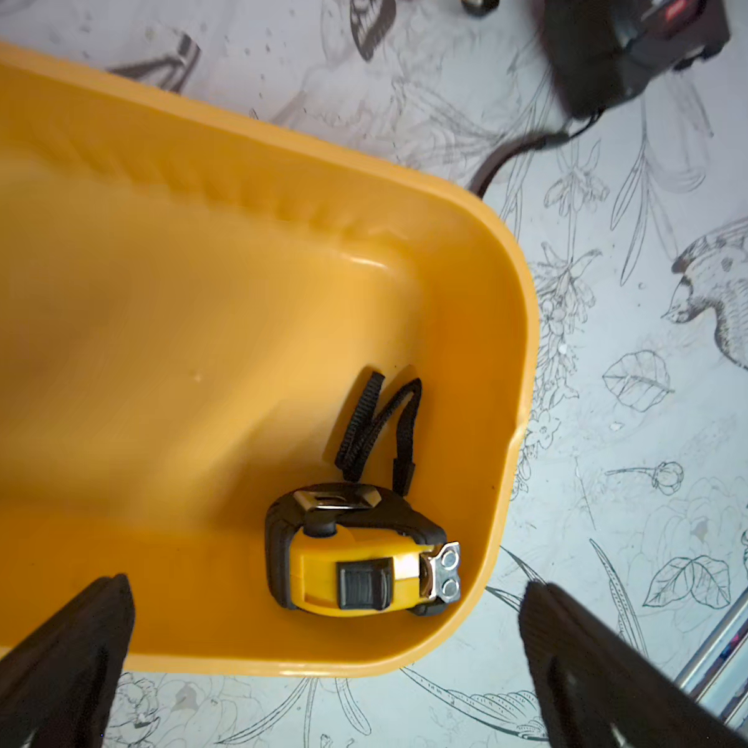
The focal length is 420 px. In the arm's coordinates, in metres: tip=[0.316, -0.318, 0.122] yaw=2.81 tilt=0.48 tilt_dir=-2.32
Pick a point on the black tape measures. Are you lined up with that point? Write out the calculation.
Black tape measures: at (624, 45)
Going straight down, the gripper lands at: (293, 492)
Gap right in the picture ≈ 0.142 m
Gap up in the picture ≈ 0.177 m
Picture right, in the arm's axes = (cos(yaw), sin(yaw)) = (cos(2.81), sin(2.81)) = (-0.946, 0.326)
Picture up, in the arm's axes = (-sin(yaw), cos(yaw)) = (-0.326, -0.946)
Move = gap right × picture right + gap up × picture up = 0.142 × (-0.946, 0.326) + 0.177 × (-0.326, -0.946) = (-0.192, -0.121) m
Goal = tip + move = (0.316, -0.318) + (-0.192, -0.121) = (0.124, -0.439) m
Length of the move = √((-0.192)² + (-0.121)²) = 0.227 m
Lined up (within 0.02 m)? 0.227 ≥ 0.02, so no
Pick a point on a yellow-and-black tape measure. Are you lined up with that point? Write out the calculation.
Yellow-and-black tape measure: at (359, 556)
Going straight down, the gripper lands at: (293, 492)
Gap right in the picture ≈ 0.020 m
Gap up in the picture ≈ -0.012 m
Picture right, in the arm's axes = (cos(yaw), sin(yaw)) = (cos(2.81), sin(2.81)) = (-0.946, 0.326)
Picture up, in the arm's axes = (-sin(yaw), cos(yaw)) = (-0.326, -0.946)
Move = gap right × picture right + gap up × picture up = 0.020 × (-0.946, 0.326) + (-0.012) × (-0.326, -0.946) = (-0.015, 0.018) m
Goal = tip + move = (0.316, -0.318) + (-0.015, 0.018) = (0.301, -0.300) m
Length of the move = √((-0.015)² + 0.018²) = 0.023 m
Lined up (within 0.02 m)? 0.023 ≥ 0.02, so no
